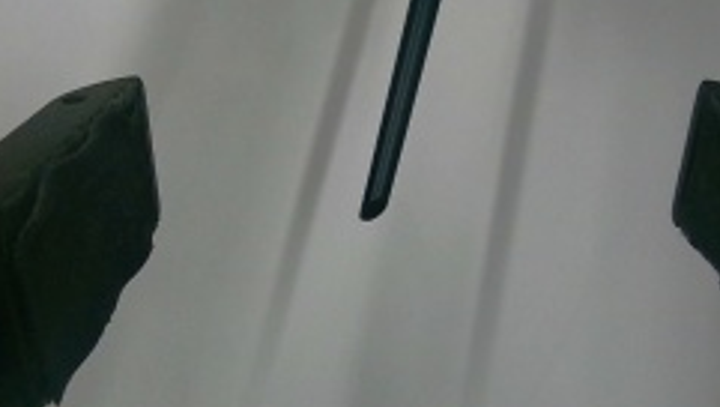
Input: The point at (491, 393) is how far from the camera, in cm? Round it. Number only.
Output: 20
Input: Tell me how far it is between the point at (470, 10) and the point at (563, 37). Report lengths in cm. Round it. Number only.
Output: 4
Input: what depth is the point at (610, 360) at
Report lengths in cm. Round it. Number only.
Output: 20
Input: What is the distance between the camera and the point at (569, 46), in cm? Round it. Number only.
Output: 23
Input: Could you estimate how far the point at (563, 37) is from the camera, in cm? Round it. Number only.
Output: 23
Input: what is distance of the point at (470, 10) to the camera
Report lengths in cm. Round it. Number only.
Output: 23
